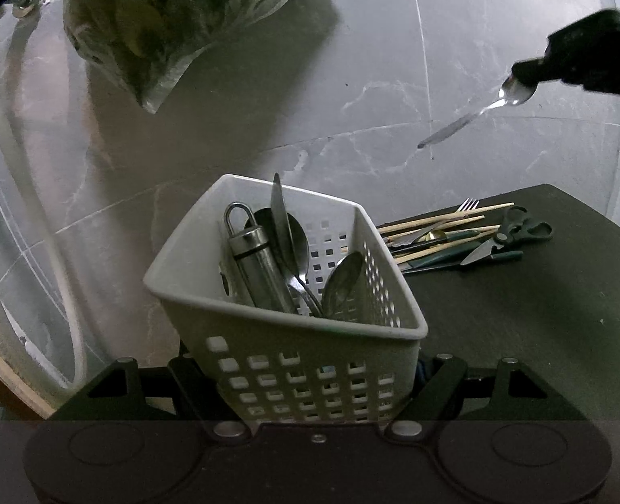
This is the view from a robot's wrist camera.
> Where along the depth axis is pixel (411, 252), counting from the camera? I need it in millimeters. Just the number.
357
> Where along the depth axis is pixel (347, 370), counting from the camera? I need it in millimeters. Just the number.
90
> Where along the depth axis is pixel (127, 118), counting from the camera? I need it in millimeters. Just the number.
273
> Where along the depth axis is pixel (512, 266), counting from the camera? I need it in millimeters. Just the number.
306
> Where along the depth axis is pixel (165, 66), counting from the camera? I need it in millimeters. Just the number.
173
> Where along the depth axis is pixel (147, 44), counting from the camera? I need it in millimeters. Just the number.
142
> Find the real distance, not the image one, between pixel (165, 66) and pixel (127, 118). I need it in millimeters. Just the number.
144
